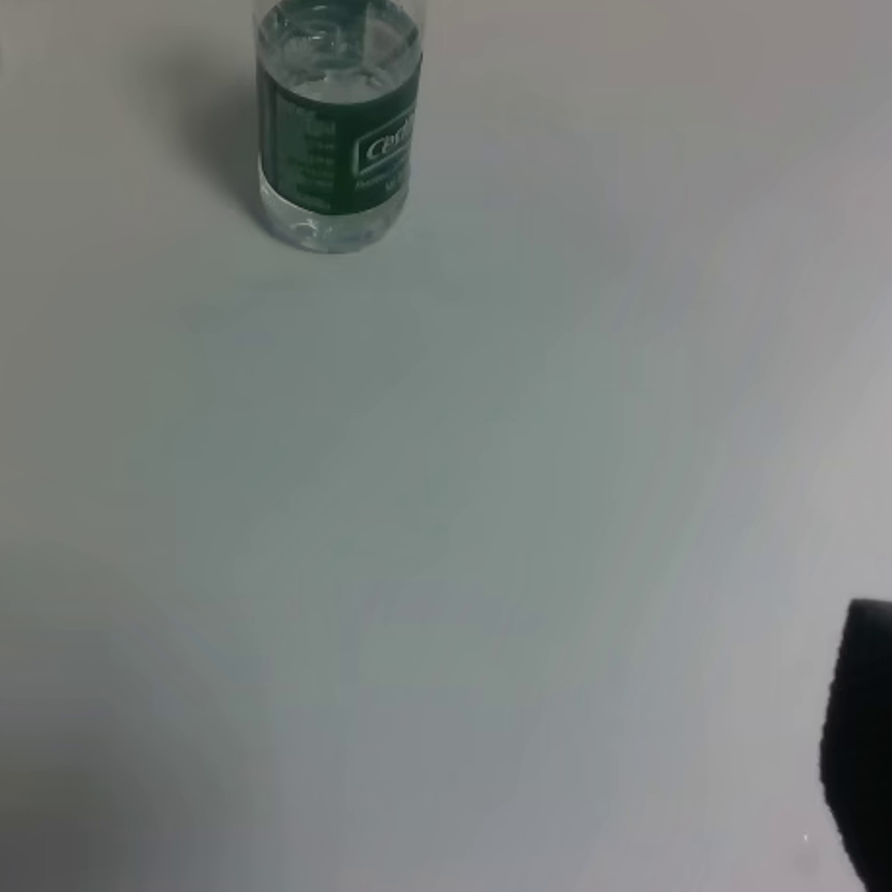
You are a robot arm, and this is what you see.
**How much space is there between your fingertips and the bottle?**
0.312 metres

